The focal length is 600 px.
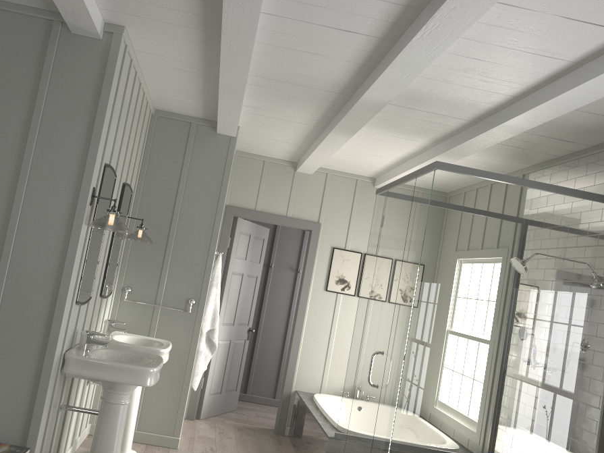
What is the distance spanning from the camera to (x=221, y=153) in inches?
202

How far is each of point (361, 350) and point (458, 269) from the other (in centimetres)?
111

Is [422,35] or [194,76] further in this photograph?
[194,76]

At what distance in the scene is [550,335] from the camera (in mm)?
3492

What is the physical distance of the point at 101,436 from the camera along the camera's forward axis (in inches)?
137

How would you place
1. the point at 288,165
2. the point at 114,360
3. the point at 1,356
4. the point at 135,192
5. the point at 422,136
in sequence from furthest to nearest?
the point at 288,165, the point at 135,192, the point at 422,136, the point at 114,360, the point at 1,356

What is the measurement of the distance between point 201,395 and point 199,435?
2.00 ft

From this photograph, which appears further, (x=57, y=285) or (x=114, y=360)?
(x=114, y=360)

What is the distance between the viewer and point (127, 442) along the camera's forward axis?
428 centimetres

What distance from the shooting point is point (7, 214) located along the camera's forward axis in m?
3.17

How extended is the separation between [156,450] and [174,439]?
19 cm

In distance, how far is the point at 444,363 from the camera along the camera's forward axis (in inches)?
133

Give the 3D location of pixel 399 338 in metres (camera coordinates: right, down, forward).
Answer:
(0.56, 0.65, 3.50)

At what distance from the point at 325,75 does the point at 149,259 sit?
7.64 ft

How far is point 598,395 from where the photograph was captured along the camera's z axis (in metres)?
3.51

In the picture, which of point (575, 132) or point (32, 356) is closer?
point (32, 356)

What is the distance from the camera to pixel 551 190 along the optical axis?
3538mm

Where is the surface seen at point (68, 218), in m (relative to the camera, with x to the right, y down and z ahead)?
(-1.29, -0.04, 3.22)

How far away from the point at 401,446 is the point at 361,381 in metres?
0.80

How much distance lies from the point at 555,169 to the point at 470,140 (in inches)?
34.1

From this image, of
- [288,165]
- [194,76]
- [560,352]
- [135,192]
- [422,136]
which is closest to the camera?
[560,352]

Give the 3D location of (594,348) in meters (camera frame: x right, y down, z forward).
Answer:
(1.67, 0.69, 3.53)

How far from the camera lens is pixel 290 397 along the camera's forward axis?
19.9 feet
